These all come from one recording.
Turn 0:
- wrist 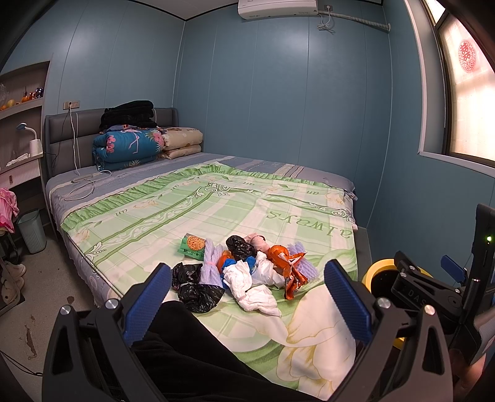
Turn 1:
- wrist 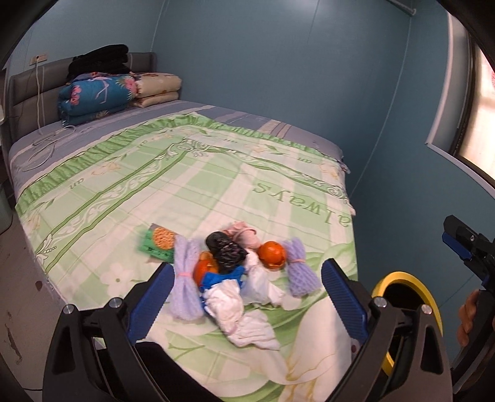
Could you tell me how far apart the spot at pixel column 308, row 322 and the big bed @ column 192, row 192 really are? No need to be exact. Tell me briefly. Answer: Best guess: 438 mm.
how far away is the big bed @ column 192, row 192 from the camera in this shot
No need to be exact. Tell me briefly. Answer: About 525 mm from the camera.
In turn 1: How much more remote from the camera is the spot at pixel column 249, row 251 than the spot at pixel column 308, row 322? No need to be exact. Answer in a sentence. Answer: It's 85 mm deeper.
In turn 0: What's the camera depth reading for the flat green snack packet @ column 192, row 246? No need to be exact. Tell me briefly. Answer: Close to 459 mm.
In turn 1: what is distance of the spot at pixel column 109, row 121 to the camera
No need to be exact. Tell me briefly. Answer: Roughly 963 mm from the viewpoint.
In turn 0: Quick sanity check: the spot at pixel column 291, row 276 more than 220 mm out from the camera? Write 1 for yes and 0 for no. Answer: 1
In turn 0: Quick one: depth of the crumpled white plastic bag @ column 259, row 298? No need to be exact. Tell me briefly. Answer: Depth: 340 mm.
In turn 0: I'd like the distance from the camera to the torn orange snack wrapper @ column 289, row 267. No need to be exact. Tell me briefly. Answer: Estimated at 397 mm.
